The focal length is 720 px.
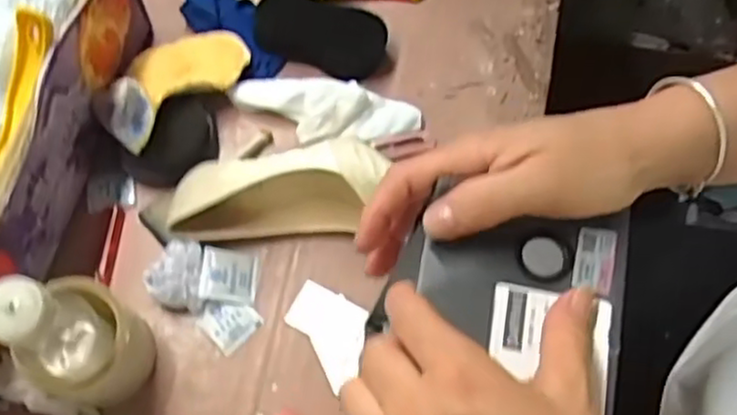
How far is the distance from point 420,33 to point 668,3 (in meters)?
0.64

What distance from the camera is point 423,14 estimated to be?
739 millimetres

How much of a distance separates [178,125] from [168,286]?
5.83 inches

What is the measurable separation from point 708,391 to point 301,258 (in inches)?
13.39

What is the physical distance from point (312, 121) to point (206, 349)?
0.23m

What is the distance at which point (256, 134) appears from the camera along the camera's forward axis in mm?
676

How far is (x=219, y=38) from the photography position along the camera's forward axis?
697mm

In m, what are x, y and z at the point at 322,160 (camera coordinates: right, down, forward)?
(-0.040, -0.038, 0.594)

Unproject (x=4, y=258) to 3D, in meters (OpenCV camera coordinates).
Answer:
(-0.277, 0.039, 0.529)

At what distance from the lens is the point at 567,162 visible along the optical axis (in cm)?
32.1

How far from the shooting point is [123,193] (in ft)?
2.14

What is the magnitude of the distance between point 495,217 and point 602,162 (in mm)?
52

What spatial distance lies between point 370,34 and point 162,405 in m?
0.40

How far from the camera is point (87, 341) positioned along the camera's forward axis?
1.678ft

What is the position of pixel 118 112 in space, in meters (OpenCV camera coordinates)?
(-0.219, -0.082, 0.621)

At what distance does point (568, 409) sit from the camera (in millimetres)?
272

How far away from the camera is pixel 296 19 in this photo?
713 mm

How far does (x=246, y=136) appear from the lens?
67.4cm
